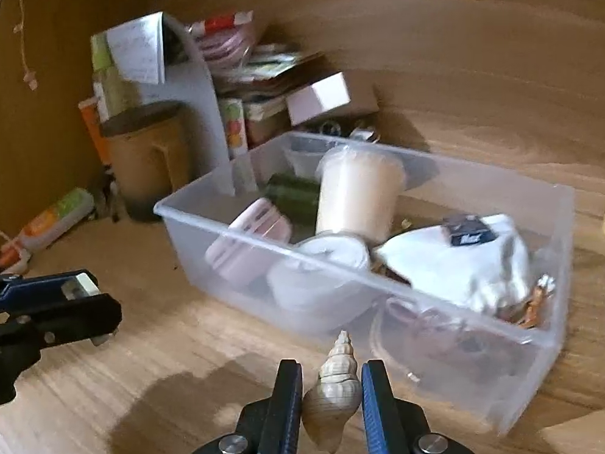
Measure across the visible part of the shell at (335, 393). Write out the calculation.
True size: about 3.3 cm
Endpoints: (311, 441), (354, 356)
Size in the image = sqrt((354 - 311)^2 + (441 - 356)^2) = 95 px
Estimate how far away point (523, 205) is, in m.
0.255
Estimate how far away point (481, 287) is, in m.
0.195
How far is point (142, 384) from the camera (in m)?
0.217
